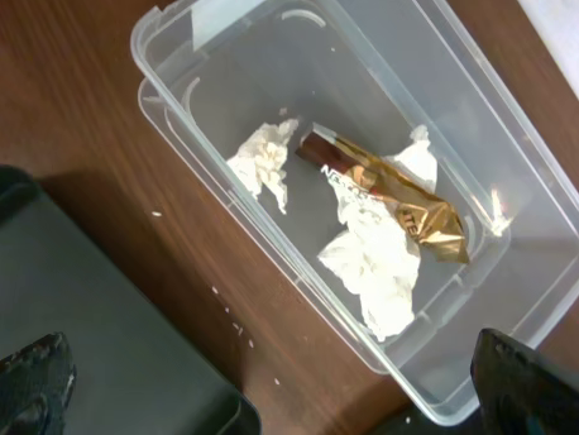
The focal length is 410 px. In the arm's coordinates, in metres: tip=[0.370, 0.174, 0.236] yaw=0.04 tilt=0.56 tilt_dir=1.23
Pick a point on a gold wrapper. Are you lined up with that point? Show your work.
Gold wrapper: pixel (396, 201)
Where the gripper would land: (207, 266)
Offset right in the image ~ 0.144 m
Offset up in the image ~ 0.053 m
Image right, in the arm's axes = (cos(yaw), sin(yaw)) = (cos(0.04), sin(0.04)) = (0.999, 0.040)
Image up, in the arm's axes = (-sin(yaw), cos(yaw)) = (-0.040, 0.999)
Move = offset right * image right + offset up * image up = 0.144 * (0.999, 0.040) + 0.053 * (-0.040, 0.999) = (0.142, 0.059) m
Goal = tip + move = (0.370, 0.174) + (0.142, 0.059) = (0.512, 0.233) m
Length of the move = sqrt(0.142**2 + 0.059**2) = 0.154 m
Lined up (within 0.02 m)? 0.154 >= 0.02, so no
